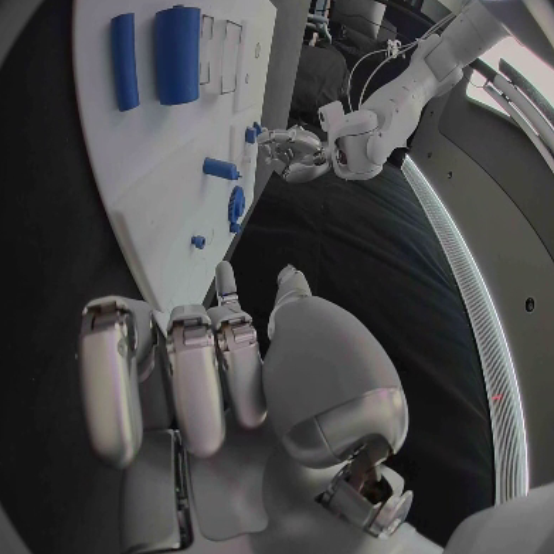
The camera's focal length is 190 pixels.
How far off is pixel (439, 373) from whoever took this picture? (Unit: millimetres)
roughly 844 mm
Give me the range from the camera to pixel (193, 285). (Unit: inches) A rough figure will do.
roughly 10 in
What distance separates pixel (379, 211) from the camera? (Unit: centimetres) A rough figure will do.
roughly 155 cm
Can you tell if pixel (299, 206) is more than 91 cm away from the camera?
yes
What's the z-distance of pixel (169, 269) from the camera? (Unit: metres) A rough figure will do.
roughly 0.18 m
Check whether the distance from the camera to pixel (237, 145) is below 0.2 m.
no
